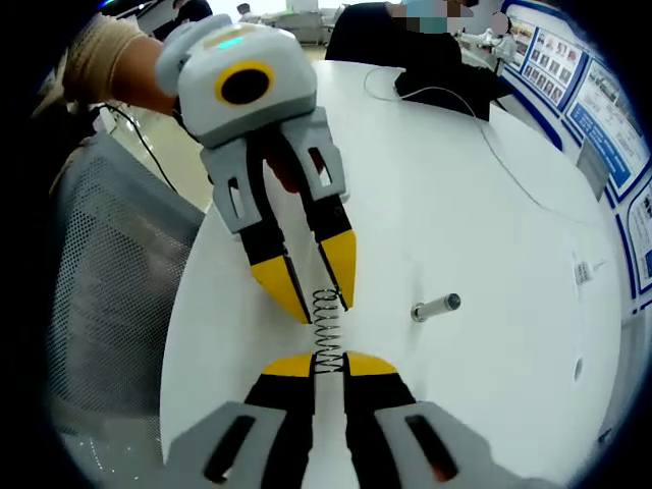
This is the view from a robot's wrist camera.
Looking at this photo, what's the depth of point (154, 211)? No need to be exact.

Somewhere near 0.16 meters.

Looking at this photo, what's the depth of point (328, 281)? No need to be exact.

Somewhere near 0.18 meters.

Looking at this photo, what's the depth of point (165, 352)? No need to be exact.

Somewhere near 0.15 meters.

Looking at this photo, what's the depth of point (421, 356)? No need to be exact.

Somewhere near 0.16 meters.

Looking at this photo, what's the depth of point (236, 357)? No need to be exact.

Somewhere near 0.15 meters.

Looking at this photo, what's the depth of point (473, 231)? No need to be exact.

Somewhere near 0.20 meters.

